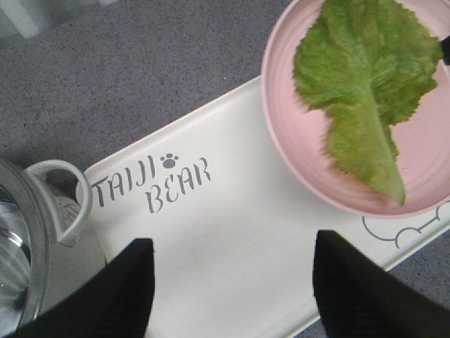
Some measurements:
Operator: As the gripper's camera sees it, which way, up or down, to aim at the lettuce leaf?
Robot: Up.
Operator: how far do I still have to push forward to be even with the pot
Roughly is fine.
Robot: Around 128 millimeters.
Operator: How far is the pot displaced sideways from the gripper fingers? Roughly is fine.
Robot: Left by 128 millimeters.
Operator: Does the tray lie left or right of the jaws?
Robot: Left.
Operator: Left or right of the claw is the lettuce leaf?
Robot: Right.
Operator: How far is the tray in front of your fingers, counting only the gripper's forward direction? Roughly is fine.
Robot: Around 274 millimeters.
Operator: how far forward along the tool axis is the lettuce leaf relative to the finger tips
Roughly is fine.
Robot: Around 217 millimeters.
